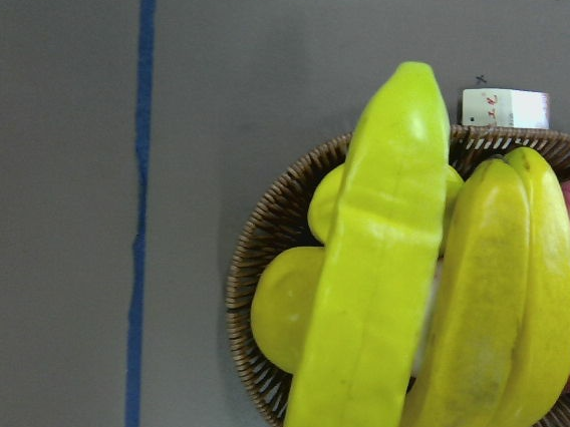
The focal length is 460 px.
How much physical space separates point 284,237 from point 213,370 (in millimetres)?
110

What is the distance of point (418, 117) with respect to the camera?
0.15m

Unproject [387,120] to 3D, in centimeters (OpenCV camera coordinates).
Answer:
(3.3, -3.0, 14.9)

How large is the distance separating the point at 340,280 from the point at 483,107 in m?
0.24

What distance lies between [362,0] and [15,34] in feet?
0.76

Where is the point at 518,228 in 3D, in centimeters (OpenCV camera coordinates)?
(11.9, 0.7, 23.6)

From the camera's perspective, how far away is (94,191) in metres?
0.31

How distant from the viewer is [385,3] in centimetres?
32.7

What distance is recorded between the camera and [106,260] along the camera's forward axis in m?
0.32

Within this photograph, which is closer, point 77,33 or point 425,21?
point 77,33

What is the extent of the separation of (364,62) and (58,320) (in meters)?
0.28

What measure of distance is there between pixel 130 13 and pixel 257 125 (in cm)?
11.0

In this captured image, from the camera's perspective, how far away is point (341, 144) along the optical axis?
0.28 m

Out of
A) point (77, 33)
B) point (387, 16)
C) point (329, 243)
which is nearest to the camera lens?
point (329, 243)

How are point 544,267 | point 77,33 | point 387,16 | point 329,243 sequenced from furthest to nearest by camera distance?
point 387,16 → point 77,33 → point 544,267 → point 329,243

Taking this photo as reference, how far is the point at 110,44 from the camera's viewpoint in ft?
1.01

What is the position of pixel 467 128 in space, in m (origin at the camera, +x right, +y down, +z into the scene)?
(0.115, -0.054, 0.292)

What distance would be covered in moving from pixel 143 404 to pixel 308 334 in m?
0.23

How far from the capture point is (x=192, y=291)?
32.5 centimetres

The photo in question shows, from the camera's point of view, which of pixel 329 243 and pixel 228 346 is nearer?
pixel 329 243

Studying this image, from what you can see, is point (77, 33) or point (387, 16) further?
point (387, 16)

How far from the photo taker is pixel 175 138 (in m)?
0.32

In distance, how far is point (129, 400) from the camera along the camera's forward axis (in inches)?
12.79
